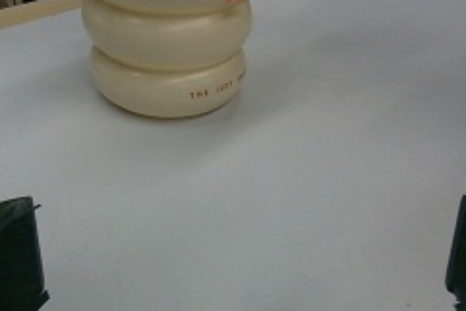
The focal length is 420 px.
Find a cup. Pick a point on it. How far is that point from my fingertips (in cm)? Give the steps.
Where the fingertips would meet: at (246, 207), depth ≈ 11.4 cm
Cup: at (167, 35), depth ≈ 22.8 cm
Ahead = object depth - fingertip depth = 22.8 - 11.4 = 11.4 cm
Right of the fingertips ≈ -3.3 cm
Down from the fingertips ≈ -8.6 cm
Distance = √(ahead² + right² + down²) = √(11.4² + (-3.3)² + (-8.6)²) = 14.7 cm
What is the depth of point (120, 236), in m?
0.20
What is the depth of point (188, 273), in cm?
18.6
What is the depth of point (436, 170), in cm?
24.6
